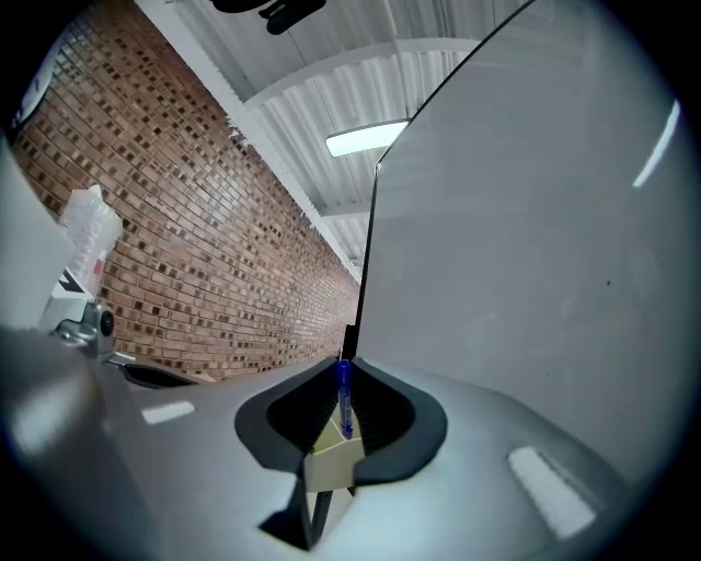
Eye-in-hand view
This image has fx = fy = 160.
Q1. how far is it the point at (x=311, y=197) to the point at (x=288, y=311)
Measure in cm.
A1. 181.1 cm

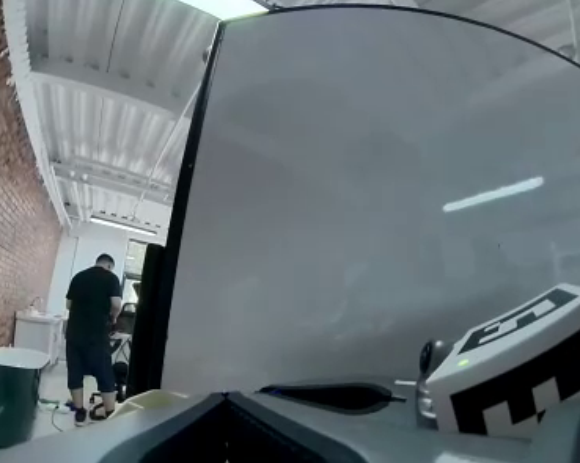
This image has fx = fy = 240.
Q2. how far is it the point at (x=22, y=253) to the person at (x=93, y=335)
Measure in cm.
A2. 165.4 cm

